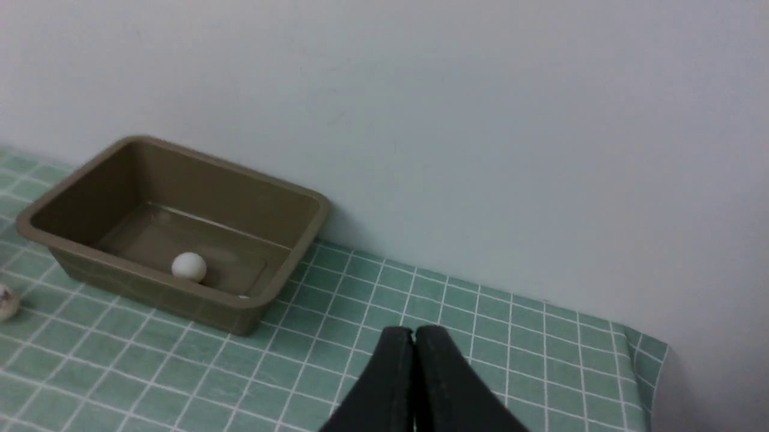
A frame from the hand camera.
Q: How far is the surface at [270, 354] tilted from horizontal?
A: About 0 degrees
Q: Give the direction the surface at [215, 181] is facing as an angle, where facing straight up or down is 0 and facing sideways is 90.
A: About 87 degrees
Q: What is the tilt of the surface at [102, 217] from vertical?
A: About 9 degrees
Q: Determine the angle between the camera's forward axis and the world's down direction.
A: About 52 degrees
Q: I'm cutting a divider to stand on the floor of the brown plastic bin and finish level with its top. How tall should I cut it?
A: About 9.7 centimetres
